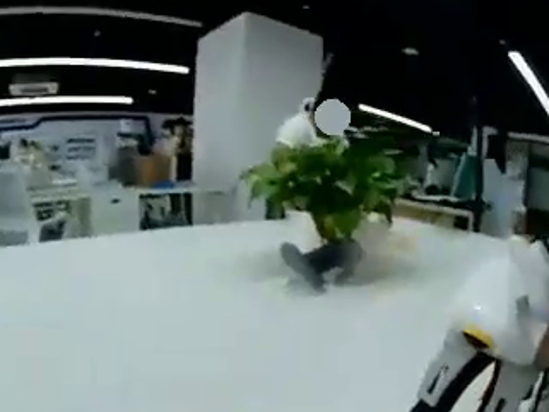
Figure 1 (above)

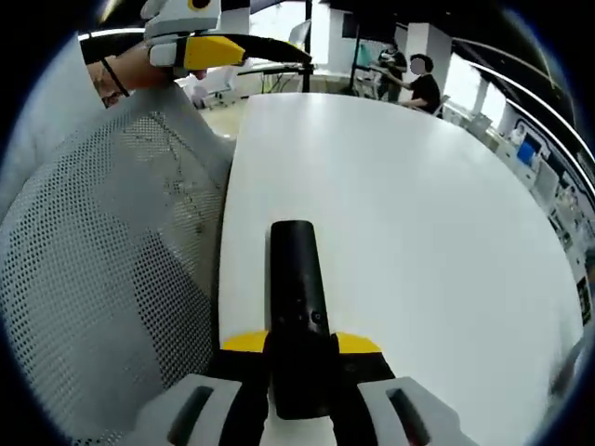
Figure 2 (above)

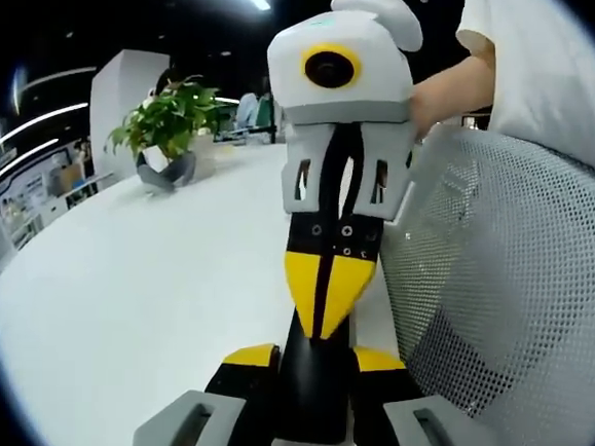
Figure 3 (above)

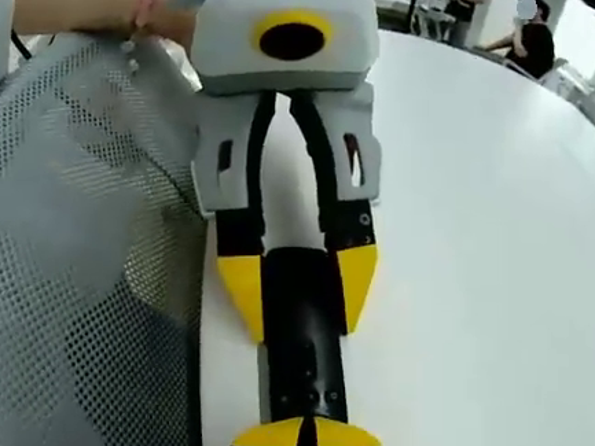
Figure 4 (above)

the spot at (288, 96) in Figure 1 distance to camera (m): 3.203
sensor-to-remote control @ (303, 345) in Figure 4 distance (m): 0.136
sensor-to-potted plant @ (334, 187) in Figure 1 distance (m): 0.740
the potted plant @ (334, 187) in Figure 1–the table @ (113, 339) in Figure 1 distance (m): 0.508
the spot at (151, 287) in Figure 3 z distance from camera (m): 0.174
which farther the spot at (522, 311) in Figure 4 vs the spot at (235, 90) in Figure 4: spot at (522, 311) in Figure 4
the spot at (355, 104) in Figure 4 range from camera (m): 0.131
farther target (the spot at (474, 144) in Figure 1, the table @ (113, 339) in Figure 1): spot at (474, 144) in Figure 1
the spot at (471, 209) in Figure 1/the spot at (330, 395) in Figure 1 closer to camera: spot at (330, 395) in Figure 1
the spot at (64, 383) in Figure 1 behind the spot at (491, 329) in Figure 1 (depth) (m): 0.135
